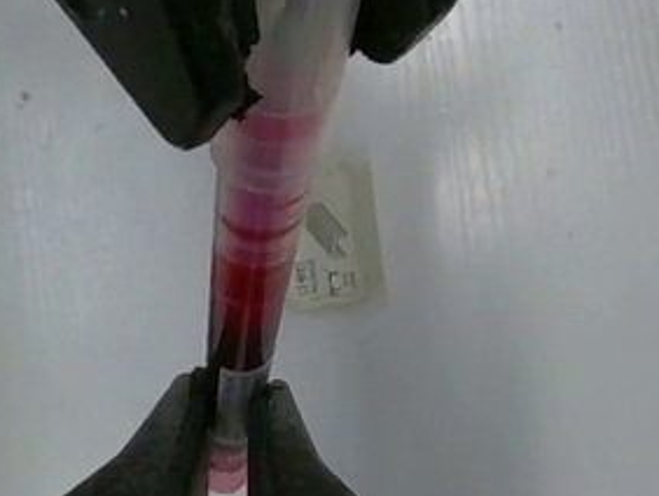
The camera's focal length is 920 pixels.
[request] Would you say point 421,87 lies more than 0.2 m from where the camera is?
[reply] yes
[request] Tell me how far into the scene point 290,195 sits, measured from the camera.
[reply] 0.098 m
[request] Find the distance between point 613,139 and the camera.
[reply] 0.353 m
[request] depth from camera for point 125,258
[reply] 0.376 m
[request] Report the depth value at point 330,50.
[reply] 0.083 m
